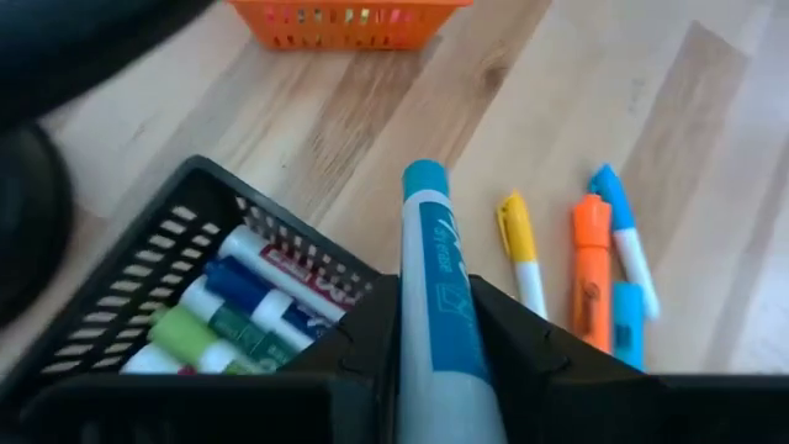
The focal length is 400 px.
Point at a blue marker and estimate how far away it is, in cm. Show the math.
Pixel: (604, 184)
Opposite edges: (599, 172), (659, 311)
Size in the image = sqrt((659 - 599)^2 + (311 - 172)^2) = 151 px
Physical size ≈ 8.3 cm
Distance = focal length * physical size / size in the image = 400 * 8.3 / 151 = 22.0 cm
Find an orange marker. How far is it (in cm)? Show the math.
Pixel: (593, 327)
Opposite edges: (576, 273), (609, 273)
Size in the image = 609 - 576 = 33 px
Physical size ≈ 1.7 cm
Distance = focal length * physical size / size in the image = 400 * 1.7 / 33 = 20.6 cm
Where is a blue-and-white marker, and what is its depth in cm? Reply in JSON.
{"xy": [450, 413], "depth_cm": 6.3}
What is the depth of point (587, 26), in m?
0.250
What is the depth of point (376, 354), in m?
0.065
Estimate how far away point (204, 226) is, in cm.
17.1
